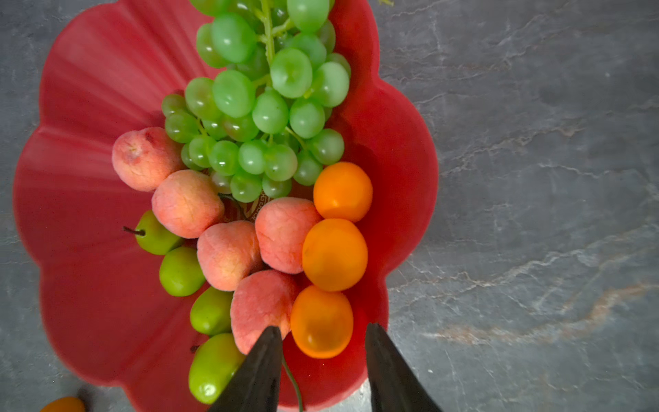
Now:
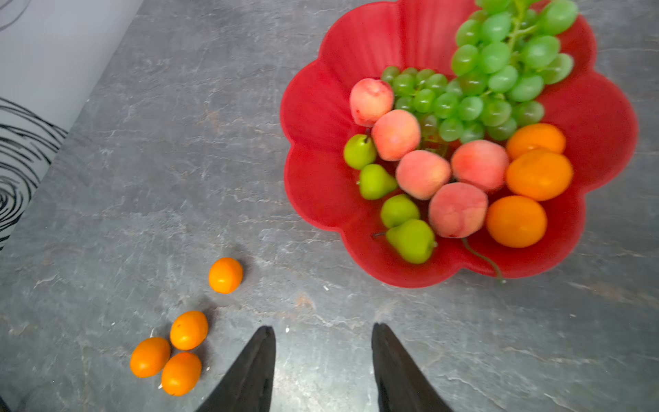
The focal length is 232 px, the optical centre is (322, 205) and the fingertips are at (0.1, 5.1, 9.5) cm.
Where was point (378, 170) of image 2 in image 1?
[176, 262]
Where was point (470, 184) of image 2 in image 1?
[268, 270]
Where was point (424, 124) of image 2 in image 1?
[216, 184]
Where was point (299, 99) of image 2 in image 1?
[39, 191]
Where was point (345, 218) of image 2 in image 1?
[144, 346]
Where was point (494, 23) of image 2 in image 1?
[219, 34]
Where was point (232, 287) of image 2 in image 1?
out of view
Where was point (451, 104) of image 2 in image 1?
[227, 158]
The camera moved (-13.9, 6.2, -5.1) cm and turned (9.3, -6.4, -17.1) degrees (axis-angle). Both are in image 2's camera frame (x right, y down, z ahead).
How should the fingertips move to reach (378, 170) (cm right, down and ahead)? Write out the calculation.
Same point in image 1: (176, 262)
Lens distortion: small
With the camera's turn undone = (176, 262) rotated by (-9.3, 6.4, 17.1) degrees = (190, 257)
Disparity in x = 190 − 378 = -188 px
Pixels from centre = 190 − 322 = -132 px
Depth = (focal length × move right − pixels from centre × move ahead) ÷ disparity = (232 × (-13.9) − (-132) × (-5.1)) ÷ (-188) = (-3224.8 − 673.2) ÷ (-188) = -3898 ÷ (-188) = 20.7 cm
Right of the camera ≈ 5.0 cm
Down from the camera ≈ -2.9 cm
Offset = (right, down, depth) − fingertips = (5.0, -2.9, 20.7) − (0.1, 5.1, 9.5) = (4.9, -8.0, 11.2) cm
If I closed now, would that point be between the fingertips? no
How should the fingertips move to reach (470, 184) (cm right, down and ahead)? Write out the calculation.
Same point in image 1: (268, 270)
Lens distortion: small
With the camera's turn undone = (268, 270) rotated by (-9.3, 6.4, 17.1) degrees = (269, 294)
Disparity in x = 269 − 470 = -201 px
Pixels from centre = 269 − 322 = -53 px
Depth = (focal length × move right − pixels from centre × move ahead) ÷ disparity = (232 × (-13.9) − (-53) × (-5.1)) ÷ (-201) = (-3224.8 − 270.3) ÷ (-201) = -3495.1 ÷ (-201) = 17.4 cm
Right of the camera = (x − centre x) × depth ÷ focal length = (470 − 322) × 17.4 ÷ 232 = 11.1 cm
Down from the camera = (y − centre y) × depth ÷ focal length = (184 − 205) × 17.4 ÷ 232 = -1.6 cm
Offset = (right, down, depth) − fingertips = (11.1, -1.6, 17.4) − (0.1, 5.1, 9.5) = (11.0, -6.7, 7.9) cm
If I closed now, would that point be between the fingertips? no
